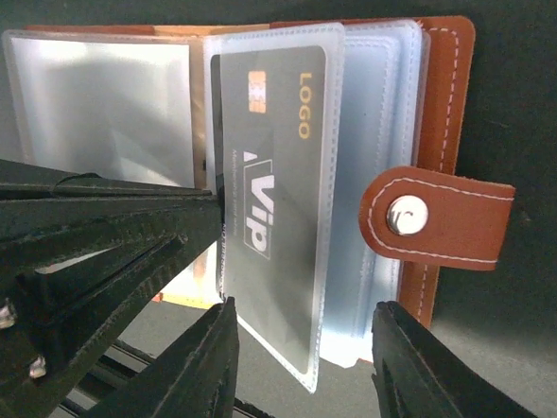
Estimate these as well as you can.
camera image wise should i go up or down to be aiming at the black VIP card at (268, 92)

It's up.

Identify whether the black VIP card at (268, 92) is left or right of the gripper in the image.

Left, I think.

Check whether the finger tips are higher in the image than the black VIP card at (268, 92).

No.

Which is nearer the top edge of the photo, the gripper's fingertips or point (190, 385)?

The gripper's fingertips are closer to the top edge than point (190, 385).

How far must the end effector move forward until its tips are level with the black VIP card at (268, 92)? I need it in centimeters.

Looks like 3.3 cm.

